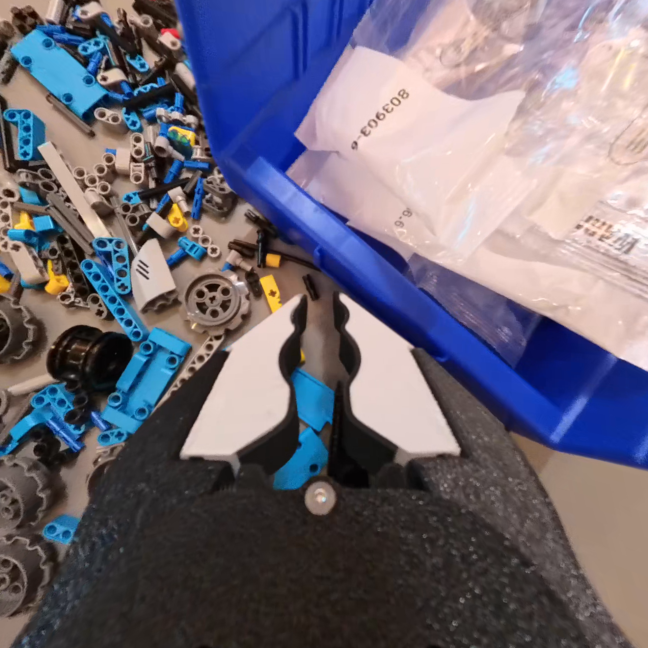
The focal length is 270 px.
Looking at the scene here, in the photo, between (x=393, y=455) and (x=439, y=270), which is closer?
(x=393, y=455)

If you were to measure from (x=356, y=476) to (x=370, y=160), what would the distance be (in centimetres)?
16.0

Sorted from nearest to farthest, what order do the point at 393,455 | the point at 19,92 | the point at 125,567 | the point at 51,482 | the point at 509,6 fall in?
the point at 125,567, the point at 393,455, the point at 509,6, the point at 51,482, the point at 19,92

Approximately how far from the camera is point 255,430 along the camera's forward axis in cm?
6.8

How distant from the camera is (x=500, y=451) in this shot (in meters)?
0.06

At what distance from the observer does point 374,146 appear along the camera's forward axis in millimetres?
108

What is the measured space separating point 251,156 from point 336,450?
15.6 centimetres

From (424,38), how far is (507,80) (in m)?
0.04

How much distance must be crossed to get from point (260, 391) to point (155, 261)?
0.402ft

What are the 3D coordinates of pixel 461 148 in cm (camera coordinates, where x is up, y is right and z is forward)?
(5.7, 4.5, 8.8)

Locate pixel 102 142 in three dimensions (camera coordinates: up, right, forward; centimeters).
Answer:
(11.2, -13.7, 16.8)

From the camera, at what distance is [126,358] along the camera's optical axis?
0.513 ft

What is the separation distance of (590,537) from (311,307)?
0.23 metres

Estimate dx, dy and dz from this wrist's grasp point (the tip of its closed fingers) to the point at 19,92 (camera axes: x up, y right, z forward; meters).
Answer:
(0.127, -0.186, 0.014)

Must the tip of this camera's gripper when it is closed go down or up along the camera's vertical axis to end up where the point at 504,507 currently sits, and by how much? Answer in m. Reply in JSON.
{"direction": "down", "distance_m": 0.051}

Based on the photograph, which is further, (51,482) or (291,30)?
(51,482)

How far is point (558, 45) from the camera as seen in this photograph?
0.313 ft

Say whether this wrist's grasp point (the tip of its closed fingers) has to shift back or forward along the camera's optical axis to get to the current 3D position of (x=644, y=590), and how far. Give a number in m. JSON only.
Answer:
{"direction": "forward", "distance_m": 0.019}

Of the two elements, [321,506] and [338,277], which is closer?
[321,506]

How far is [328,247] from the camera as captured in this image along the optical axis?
0.12m

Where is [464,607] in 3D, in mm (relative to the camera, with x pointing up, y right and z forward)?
(-41, 20, 39)

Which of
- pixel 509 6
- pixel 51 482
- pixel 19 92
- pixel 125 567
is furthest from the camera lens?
pixel 19 92

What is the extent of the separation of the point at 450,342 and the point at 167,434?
0.11 meters

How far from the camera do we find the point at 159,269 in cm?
15.4

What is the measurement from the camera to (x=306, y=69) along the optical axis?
12.5 cm

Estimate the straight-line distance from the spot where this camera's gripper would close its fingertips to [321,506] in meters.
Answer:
0.11

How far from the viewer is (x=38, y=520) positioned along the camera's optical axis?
14.0cm
